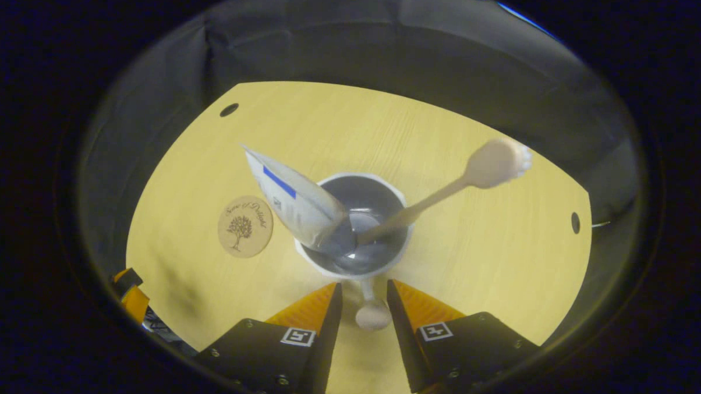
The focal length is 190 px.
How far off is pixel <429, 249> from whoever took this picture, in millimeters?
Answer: 186mm
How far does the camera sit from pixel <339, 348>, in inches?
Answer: 5.4in
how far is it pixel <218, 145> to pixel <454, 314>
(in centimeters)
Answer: 41.1cm
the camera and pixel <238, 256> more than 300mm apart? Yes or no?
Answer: no
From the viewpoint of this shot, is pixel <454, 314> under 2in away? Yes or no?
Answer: no
